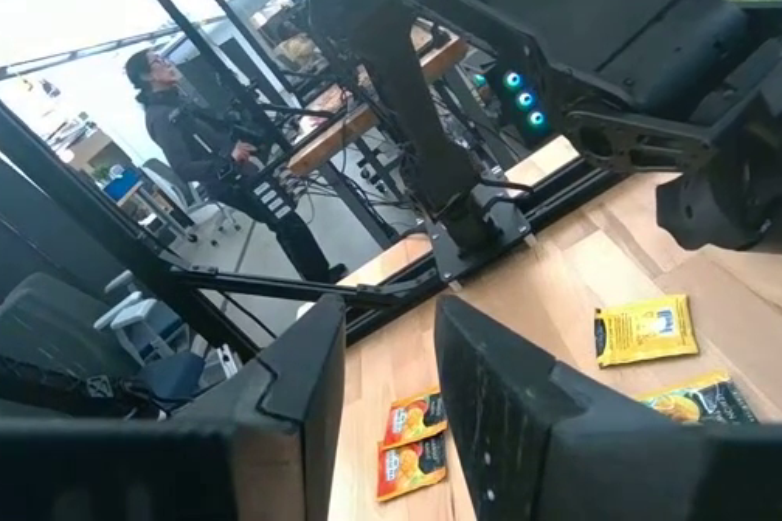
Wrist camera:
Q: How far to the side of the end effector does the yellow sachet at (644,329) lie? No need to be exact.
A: Right: 24cm.
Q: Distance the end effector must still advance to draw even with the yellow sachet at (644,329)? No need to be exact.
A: About 27cm.
